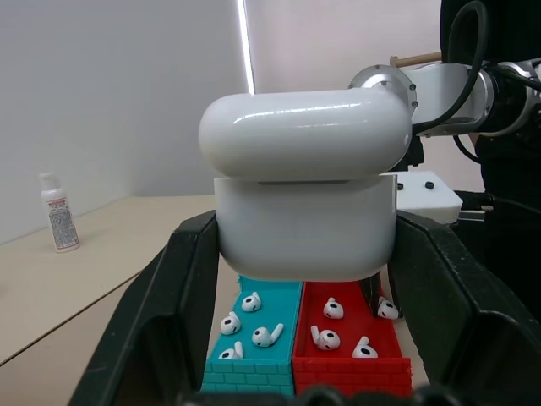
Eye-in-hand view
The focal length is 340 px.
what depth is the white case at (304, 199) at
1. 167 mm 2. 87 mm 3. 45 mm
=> 2.
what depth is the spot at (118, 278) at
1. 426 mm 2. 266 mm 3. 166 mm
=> 1.
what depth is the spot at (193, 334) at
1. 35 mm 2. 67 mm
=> 2.
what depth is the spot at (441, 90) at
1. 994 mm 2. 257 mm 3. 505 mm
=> 2.
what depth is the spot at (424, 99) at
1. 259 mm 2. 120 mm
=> 1.
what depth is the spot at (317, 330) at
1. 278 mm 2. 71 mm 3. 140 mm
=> 1.
